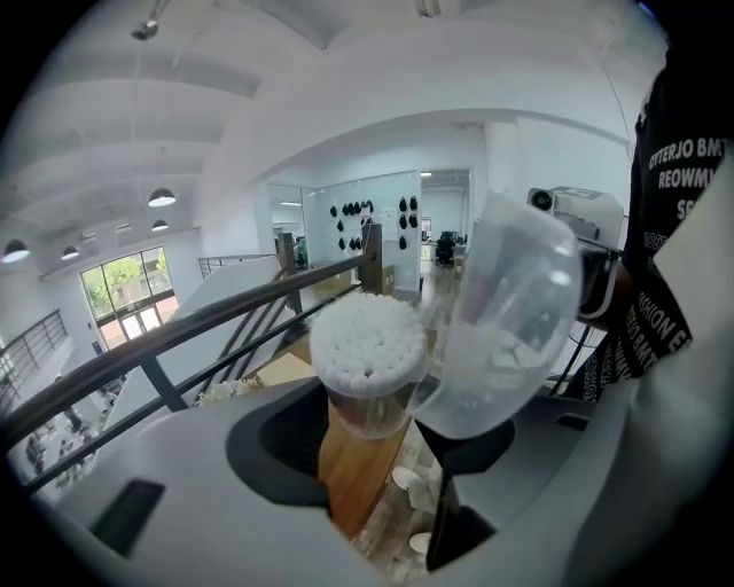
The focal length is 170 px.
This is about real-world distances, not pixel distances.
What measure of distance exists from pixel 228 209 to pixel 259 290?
12.984 feet

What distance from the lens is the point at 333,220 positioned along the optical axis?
3.961 metres

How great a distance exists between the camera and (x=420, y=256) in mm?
3433

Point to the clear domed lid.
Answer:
(505, 322)

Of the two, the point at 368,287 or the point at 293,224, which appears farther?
the point at 293,224

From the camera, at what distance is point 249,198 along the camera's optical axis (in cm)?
256.9

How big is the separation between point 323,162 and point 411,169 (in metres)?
2.075

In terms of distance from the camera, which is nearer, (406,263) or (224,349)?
(224,349)

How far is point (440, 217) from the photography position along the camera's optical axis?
635.3 cm

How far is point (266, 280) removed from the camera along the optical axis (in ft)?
7.099

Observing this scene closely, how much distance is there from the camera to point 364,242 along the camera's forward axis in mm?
1634

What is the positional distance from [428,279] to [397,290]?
1.311 metres

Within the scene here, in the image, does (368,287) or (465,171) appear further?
(465,171)

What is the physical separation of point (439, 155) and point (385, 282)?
2624 mm

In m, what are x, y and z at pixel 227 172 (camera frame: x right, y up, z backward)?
(-2.673, 2.273, -2.338)

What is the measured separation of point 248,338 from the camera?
189.5cm

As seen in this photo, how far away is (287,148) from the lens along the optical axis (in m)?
1.584

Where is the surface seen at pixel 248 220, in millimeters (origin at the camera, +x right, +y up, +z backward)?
(-2286, 1362, -2763)
